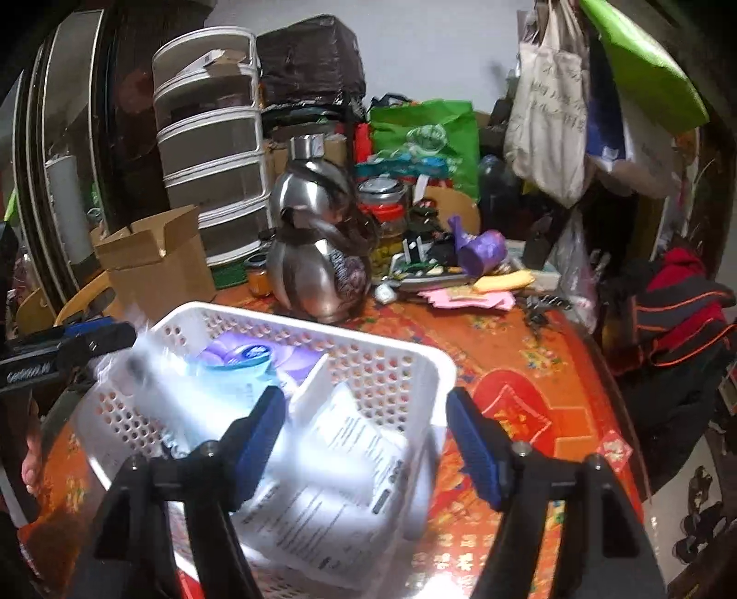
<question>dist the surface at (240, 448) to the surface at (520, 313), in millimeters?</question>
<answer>495 millimeters</answer>
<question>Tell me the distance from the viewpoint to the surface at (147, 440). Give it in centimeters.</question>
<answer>22.0 centimeters</answer>
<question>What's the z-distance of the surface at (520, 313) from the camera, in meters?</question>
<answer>0.451 meters</answer>
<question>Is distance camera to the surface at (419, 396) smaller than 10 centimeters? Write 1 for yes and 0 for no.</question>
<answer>0</answer>
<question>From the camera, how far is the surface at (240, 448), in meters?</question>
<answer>0.075 meters</answer>
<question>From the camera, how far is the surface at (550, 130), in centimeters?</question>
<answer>44.2 centimeters</answer>
